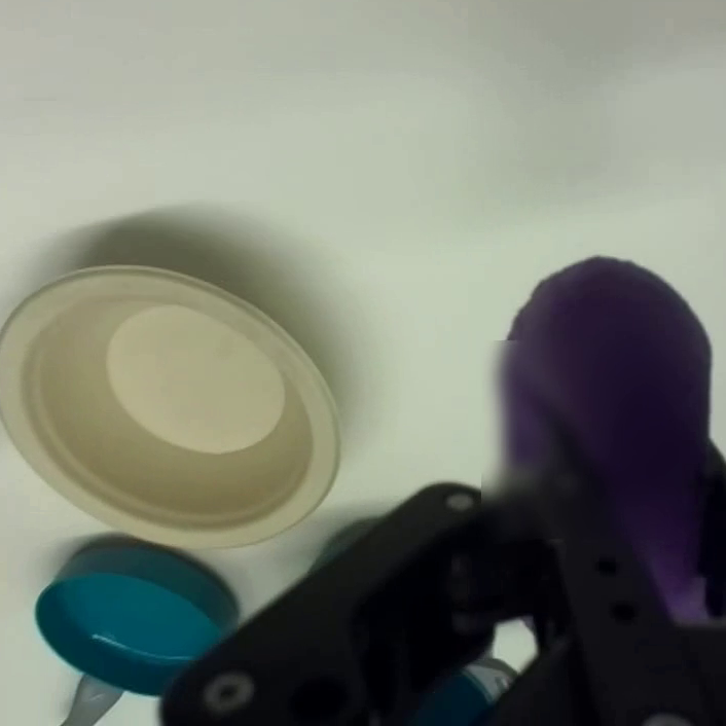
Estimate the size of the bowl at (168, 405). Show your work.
Real size ≈ 15.7 cm
Edges: (4, 326), (329, 489)
Apparent size = sqrt((329 - 4)^2 + (489 - 326)^2) = 364 px
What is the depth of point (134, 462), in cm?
38.7
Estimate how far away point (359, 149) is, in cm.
31.0
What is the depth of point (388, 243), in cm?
33.1
